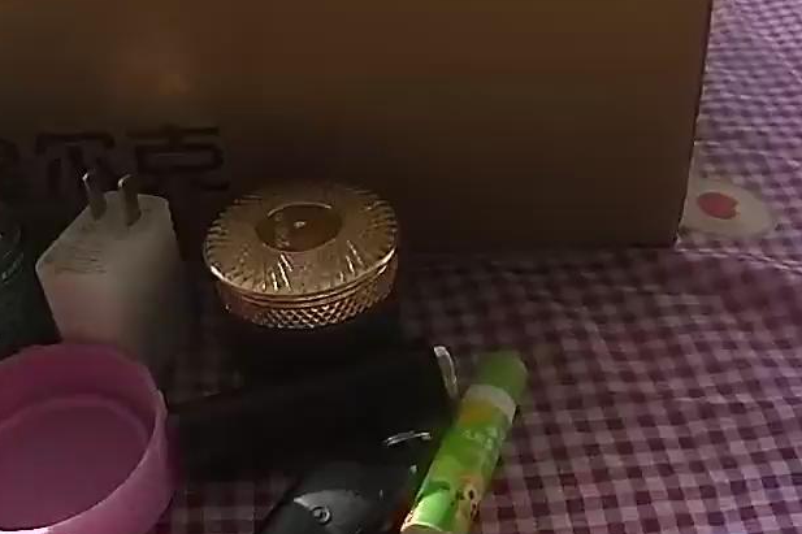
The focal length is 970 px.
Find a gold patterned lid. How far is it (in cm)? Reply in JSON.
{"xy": [303, 247], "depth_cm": 25.8}
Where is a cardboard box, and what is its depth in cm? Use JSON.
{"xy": [455, 13], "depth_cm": 26.1}
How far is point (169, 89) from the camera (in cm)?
27.9
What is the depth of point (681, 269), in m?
0.304
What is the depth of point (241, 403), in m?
0.247
